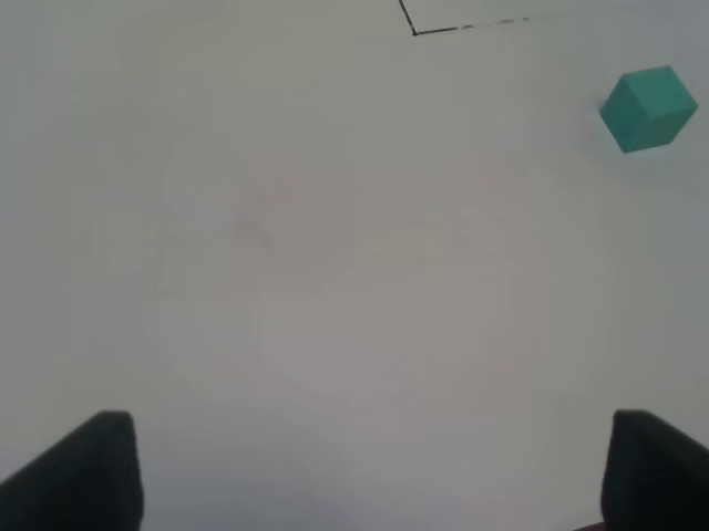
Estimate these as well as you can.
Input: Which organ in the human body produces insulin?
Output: The pancreas
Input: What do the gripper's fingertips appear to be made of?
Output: They appear to be made of a dark, matte material such as rubber or plastic.
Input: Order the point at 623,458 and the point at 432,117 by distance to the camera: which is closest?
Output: the point at 623,458
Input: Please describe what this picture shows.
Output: The picture shows a pale, smooth surface with a small teal-green block at the upper right, thin black lines at the top edge, and two dark gripper fingers at the lower corners.
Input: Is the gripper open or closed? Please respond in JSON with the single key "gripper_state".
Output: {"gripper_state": "open"}
